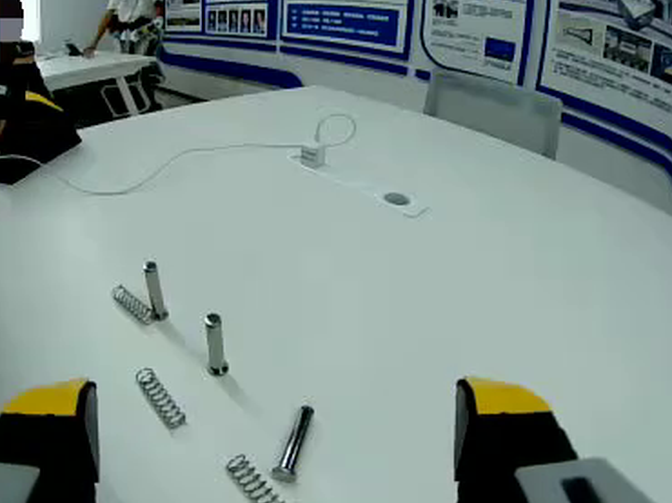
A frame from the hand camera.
Between the spring at (256, 489) and pixel (135, 264), which is further from where the shot was taken?
Answer: pixel (135, 264)
From the spring at (256, 489), how far is the flat pin at (291, 440)?
Answer: Around 4.2 cm.
Would the flat pin at (291, 440) be farther from the viewpoint than pixel (309, 89)? Answer yes or no.
Answer: No.
I'm trying to figure out if pixel (471, 266) or pixel (523, 77) is closer to the camera. Which?
Answer: Looks like pixel (471, 266).
Is it pixel (427, 451) or pixel (227, 160) that's closer to the camera?
Answer: It's pixel (427, 451).
